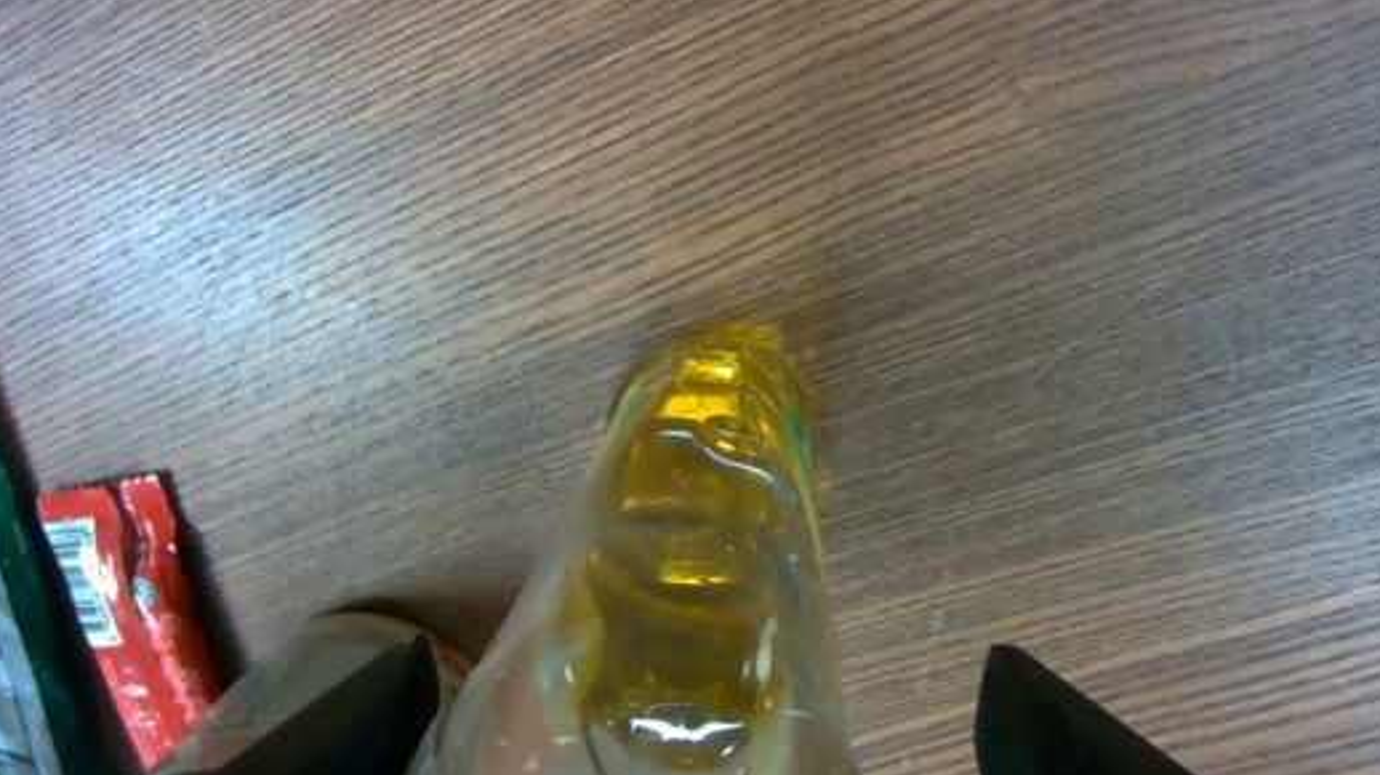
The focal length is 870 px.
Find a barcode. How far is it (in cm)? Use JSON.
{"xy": [70, 533], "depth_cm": 20.9}
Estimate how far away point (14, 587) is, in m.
0.21
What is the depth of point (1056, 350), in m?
0.18
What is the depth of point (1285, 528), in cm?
19.0
